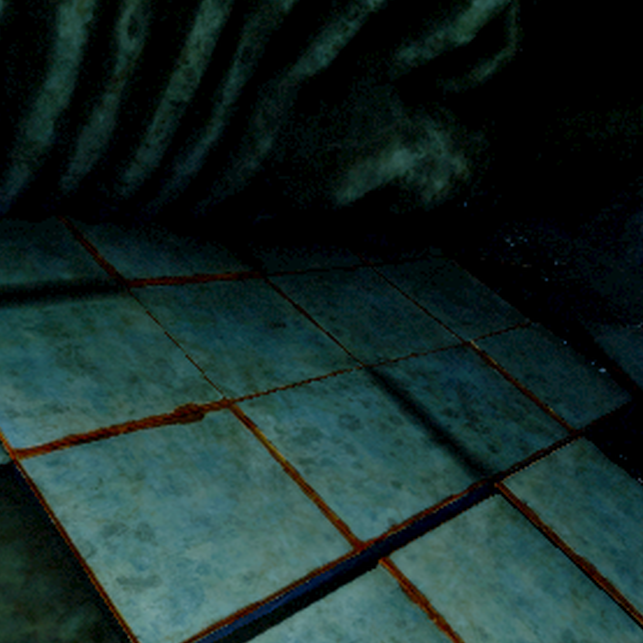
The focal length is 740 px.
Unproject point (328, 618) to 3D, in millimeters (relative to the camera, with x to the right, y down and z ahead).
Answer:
(35, 909, 2288)

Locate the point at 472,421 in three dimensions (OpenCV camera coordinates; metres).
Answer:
(0.72, 0.47, 3.43)

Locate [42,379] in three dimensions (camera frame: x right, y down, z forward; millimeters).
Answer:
(-933, 201, 2713)

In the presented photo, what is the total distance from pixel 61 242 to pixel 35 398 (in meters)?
1.10

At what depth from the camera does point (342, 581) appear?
2.52m

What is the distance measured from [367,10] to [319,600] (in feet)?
7.15

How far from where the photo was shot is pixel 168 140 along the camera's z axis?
323 centimetres

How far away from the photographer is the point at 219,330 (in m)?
3.37

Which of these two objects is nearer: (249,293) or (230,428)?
(230,428)

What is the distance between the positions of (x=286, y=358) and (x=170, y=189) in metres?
0.95

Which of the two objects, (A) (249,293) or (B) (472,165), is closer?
(B) (472,165)

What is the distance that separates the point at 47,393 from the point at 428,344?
195 centimetres

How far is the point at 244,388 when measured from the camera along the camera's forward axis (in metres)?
3.08

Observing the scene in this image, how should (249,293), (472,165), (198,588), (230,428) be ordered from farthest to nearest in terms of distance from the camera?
(249,293) → (472,165) → (230,428) → (198,588)

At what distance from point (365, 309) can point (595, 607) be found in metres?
1.92

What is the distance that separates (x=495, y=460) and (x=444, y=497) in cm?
47

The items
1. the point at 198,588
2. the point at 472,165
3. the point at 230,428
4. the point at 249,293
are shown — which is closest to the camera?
the point at 198,588

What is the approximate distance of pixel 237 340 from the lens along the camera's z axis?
3.36 metres

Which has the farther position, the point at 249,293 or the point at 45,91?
the point at 249,293

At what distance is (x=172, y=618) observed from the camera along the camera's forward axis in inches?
83.7

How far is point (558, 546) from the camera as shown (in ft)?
9.29

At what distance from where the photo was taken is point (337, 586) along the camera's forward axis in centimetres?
250

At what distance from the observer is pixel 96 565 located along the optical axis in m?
2.20
